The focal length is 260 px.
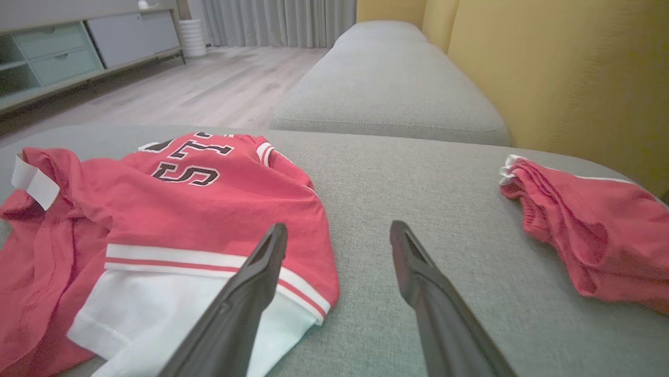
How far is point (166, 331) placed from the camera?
151 millimetres

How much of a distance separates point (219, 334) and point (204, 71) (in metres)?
2.915

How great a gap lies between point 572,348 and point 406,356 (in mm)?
111

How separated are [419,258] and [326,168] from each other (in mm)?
232

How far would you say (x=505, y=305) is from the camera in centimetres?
18.2

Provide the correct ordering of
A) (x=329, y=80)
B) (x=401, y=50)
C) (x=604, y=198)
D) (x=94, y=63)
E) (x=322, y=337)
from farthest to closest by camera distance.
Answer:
(x=94, y=63) → (x=401, y=50) → (x=329, y=80) → (x=604, y=198) → (x=322, y=337)

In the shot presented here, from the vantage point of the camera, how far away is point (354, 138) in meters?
0.403

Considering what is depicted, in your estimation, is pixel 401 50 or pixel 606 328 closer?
pixel 606 328

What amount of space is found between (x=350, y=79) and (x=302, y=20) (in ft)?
10.380

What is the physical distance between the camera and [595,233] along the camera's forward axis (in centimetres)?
17.2

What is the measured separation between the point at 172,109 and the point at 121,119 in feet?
0.940

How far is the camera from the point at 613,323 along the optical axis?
0.171 m

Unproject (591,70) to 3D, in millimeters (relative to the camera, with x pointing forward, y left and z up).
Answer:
(406, -429, 231)

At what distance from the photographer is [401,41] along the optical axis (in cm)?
123.2

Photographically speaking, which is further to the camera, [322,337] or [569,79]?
[569,79]

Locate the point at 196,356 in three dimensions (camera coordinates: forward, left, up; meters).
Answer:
(0.057, 0.031, -0.033)

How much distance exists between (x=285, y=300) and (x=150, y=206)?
133mm

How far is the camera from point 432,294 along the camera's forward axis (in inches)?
2.95

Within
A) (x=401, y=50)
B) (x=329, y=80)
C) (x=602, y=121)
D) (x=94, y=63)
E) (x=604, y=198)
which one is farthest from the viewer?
(x=94, y=63)

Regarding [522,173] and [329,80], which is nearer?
[522,173]

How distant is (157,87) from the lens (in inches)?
77.71

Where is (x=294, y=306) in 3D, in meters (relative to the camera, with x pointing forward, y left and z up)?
(0.168, 0.026, -0.063)

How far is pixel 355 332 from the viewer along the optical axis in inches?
6.62
